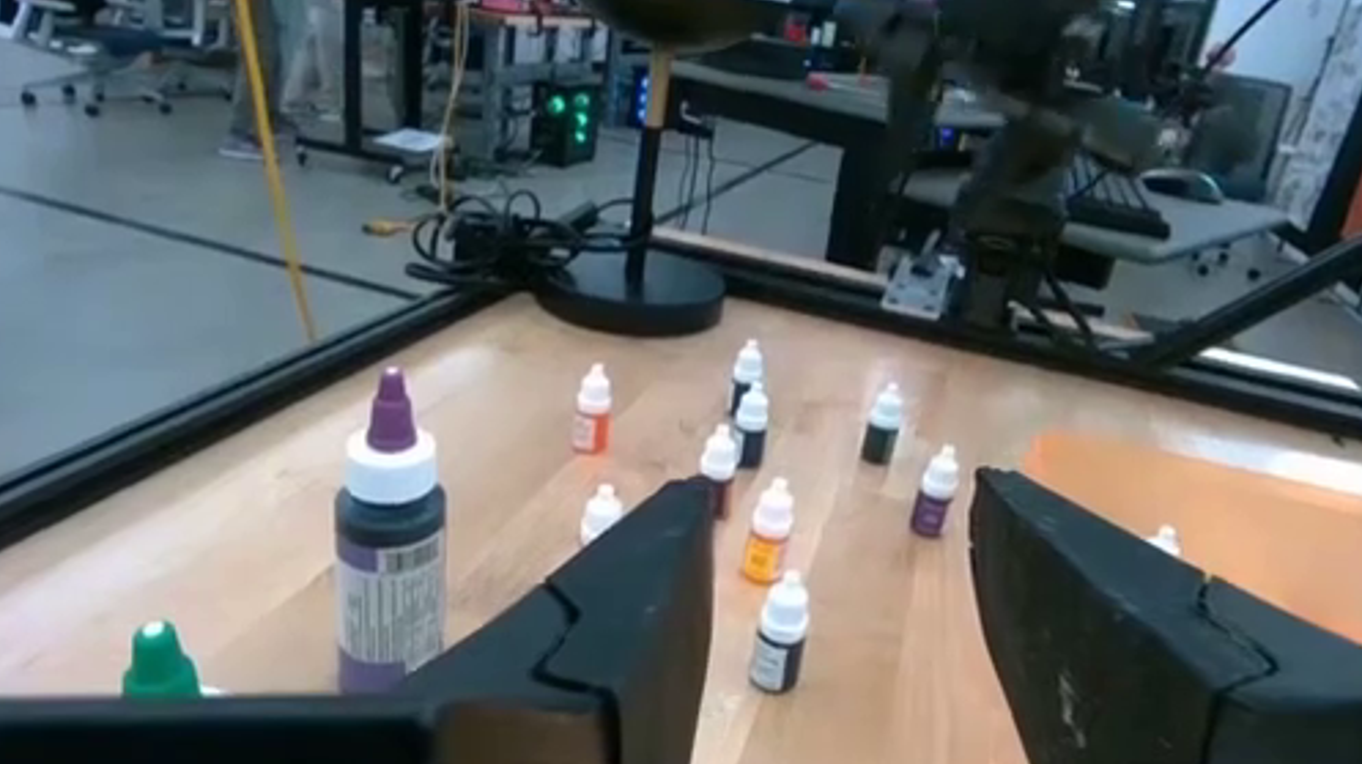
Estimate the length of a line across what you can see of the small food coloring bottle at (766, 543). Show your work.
Real size ≈ 4.7 cm
Edge pixels: (757, 582), (782, 481)
Size in pixels = √((782 - 757)² + (582 - 481)²) = 104 px
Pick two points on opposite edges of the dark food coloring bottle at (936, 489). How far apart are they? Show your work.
Real size ≈ 4.9 cm
Edge pixels: (921, 536), (951, 447)
Size in pixels = √((951 - 921)² + (536 - 447)²) = 94 px
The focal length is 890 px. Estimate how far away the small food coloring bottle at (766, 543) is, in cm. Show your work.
Distance = focal length · real size / size in pixels = 890 · 4.7 / 104 = 40.2 cm
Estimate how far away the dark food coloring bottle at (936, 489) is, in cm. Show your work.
Distance = focal length · real size / size in pixels = 890 · 4.9 / 94 = 46.4 cm
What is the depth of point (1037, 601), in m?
0.09
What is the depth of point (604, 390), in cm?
48.6
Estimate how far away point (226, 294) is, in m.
2.83
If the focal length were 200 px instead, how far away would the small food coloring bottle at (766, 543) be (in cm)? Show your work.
Distance = focal length · real size / size in pixels = 200 · 4.7 / 104 = 9.0 cm
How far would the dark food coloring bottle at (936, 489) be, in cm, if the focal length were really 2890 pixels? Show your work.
Distance = focal length · real size / size in pixels = 2890 · 4.9 / 94 = 150.6 cm
